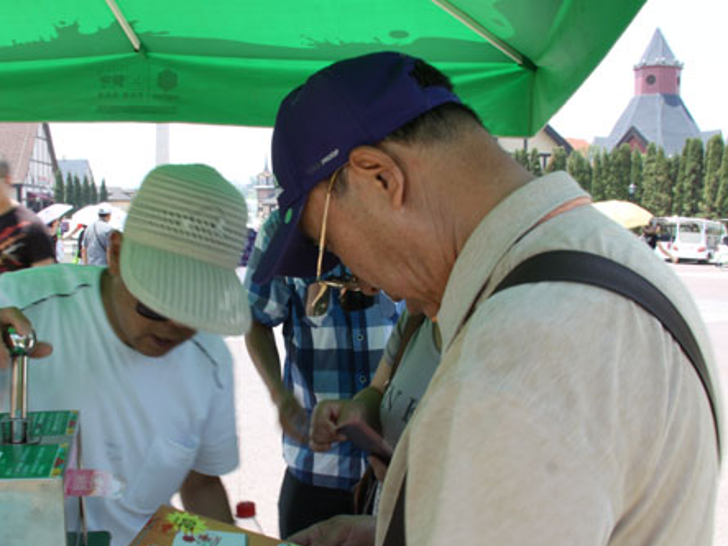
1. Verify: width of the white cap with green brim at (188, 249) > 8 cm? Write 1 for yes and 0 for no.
1
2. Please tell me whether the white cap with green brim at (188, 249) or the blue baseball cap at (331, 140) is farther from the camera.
white cap with green brim
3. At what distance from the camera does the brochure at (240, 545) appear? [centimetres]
128.3
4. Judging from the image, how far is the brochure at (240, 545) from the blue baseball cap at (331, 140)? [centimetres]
53.7
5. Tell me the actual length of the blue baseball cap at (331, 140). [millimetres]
264
